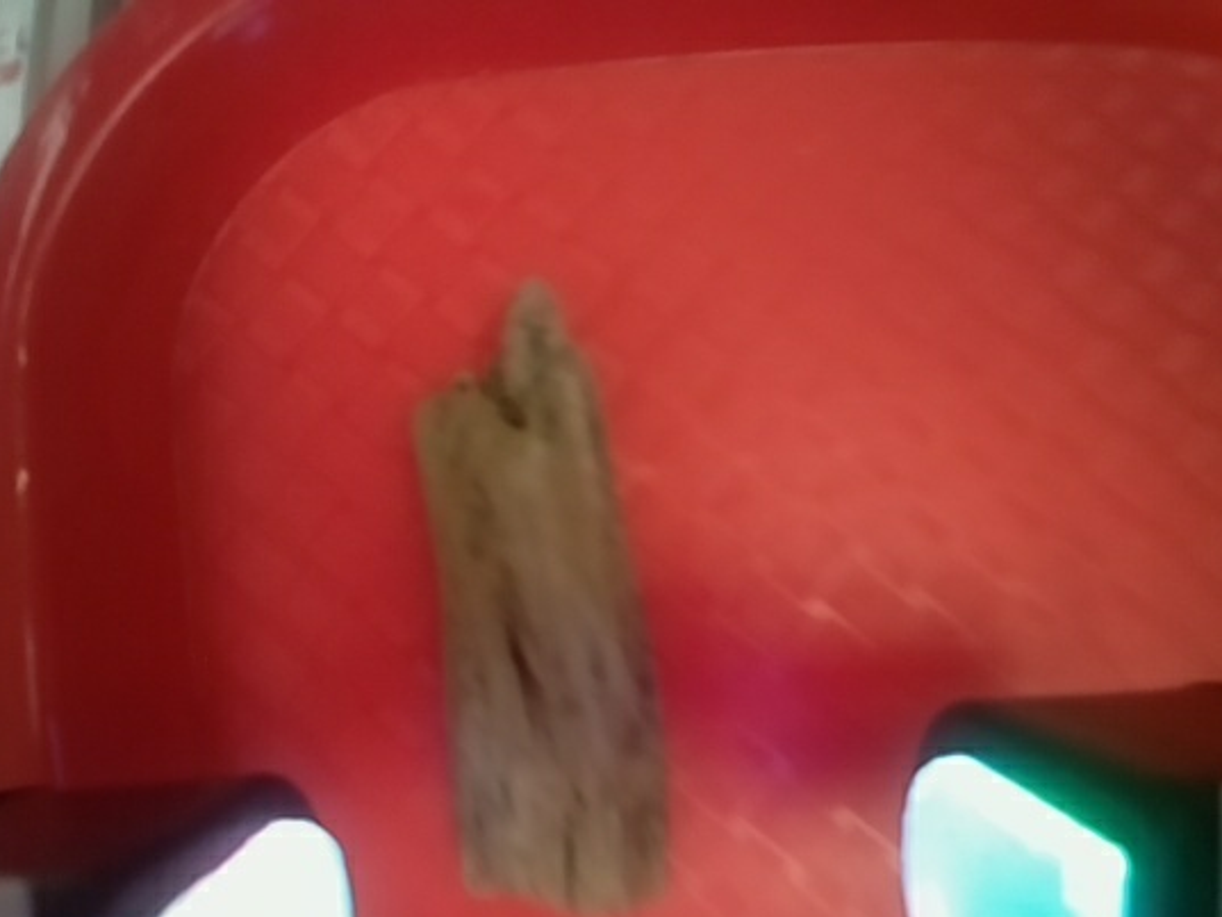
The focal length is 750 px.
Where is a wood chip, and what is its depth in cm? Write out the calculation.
Location: (542, 613)
Edge pixels: (443, 613), (637, 591)
Size in pixels = √((637 − 443)² + (613 − 591)²) = 195 px
Actual size ≈ 1.9 cm
Depth = focal length × actual size ÷ size in pixels = 750 × 1.9 ÷ 195 = 7.3 cm
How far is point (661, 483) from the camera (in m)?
0.085
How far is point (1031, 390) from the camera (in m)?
0.087
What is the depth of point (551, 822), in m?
0.068
